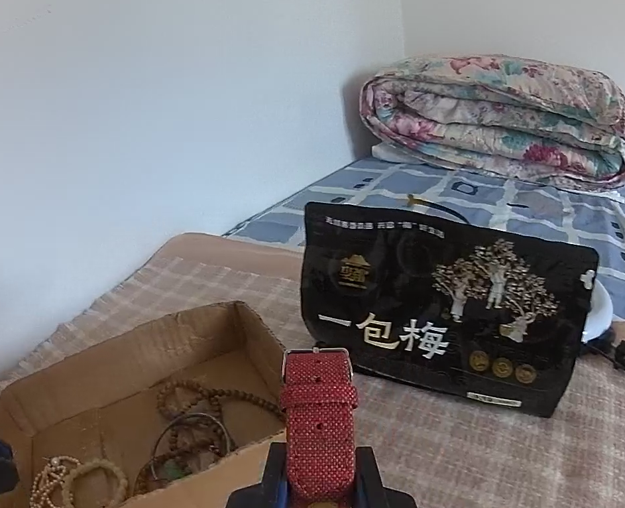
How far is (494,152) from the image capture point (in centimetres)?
95.5

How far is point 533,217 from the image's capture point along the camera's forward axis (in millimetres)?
732

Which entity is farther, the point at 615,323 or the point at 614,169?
the point at 614,169

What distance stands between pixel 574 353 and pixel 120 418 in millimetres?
392

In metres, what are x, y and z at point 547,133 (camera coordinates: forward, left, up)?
(0.870, -0.573, 0.333)

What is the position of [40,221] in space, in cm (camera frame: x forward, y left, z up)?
(45.0, 35.2, 6.2)

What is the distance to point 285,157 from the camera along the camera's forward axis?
35.48 inches

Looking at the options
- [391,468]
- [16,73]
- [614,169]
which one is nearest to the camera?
[391,468]

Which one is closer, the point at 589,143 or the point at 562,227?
the point at 562,227

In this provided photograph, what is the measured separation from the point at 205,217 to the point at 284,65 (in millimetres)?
391

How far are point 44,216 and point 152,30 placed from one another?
0.328 meters

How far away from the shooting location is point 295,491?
0.299 feet

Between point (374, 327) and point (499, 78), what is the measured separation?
82.9cm

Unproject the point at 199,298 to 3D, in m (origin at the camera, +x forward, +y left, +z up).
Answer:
(0.509, 0.145, -0.053)

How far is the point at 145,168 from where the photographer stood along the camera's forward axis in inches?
23.32

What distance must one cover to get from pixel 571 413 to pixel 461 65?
0.890 m

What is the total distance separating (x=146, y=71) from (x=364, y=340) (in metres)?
0.519

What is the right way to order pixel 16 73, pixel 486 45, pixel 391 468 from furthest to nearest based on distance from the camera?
pixel 486 45 → pixel 16 73 → pixel 391 468

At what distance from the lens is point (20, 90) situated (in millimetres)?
387

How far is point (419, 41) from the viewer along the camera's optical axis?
4.440ft

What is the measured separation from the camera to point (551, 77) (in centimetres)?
79.8

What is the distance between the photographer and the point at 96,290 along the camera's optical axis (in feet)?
1.776

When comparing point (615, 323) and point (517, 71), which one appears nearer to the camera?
point (615, 323)
